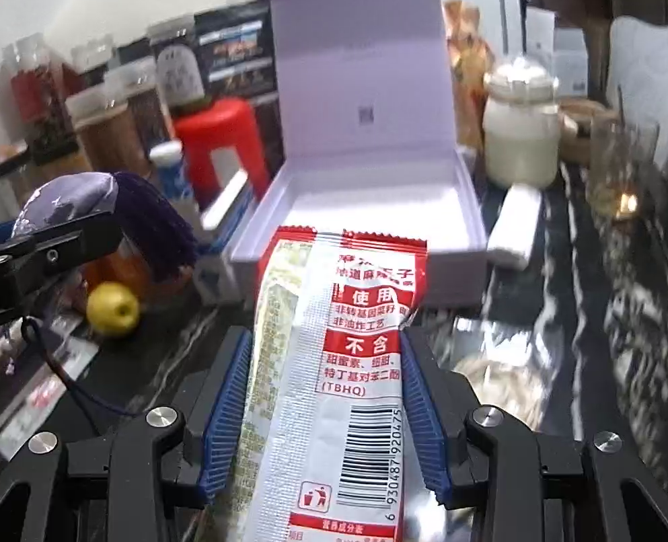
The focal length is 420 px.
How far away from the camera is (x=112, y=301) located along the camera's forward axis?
1.166ft

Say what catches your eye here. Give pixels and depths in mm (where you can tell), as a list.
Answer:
- cream lidded ceramic jar (523,124): 412 mm
- yellow apple (112,309): 353 mm
- red-and-white plastic snack packet (334,394): 113 mm
- lilac cardboard gift box (367,224)
- drinking glass (619,172)
- purple tassel (155,231)

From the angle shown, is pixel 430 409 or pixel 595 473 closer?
pixel 595 473

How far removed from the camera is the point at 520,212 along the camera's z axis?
0.407 metres

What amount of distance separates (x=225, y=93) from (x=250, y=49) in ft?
0.225

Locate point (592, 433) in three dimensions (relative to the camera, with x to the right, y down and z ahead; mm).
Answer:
(174, 115, 226)

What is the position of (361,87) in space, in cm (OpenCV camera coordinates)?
(3.5, -22.7, 47.8)

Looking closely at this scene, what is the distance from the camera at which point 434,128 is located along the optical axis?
0.478 metres

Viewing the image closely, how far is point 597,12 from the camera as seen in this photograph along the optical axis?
8.576 feet

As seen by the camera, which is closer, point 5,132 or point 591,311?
point 591,311

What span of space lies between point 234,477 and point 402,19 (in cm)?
51.4

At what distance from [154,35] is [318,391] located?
0.430 m

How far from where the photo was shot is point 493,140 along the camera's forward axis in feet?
1.488

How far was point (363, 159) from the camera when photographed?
509mm

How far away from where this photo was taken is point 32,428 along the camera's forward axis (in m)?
0.287

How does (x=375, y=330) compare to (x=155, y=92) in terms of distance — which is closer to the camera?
(x=375, y=330)

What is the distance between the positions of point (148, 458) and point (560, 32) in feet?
3.121

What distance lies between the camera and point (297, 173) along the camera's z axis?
20.87 inches
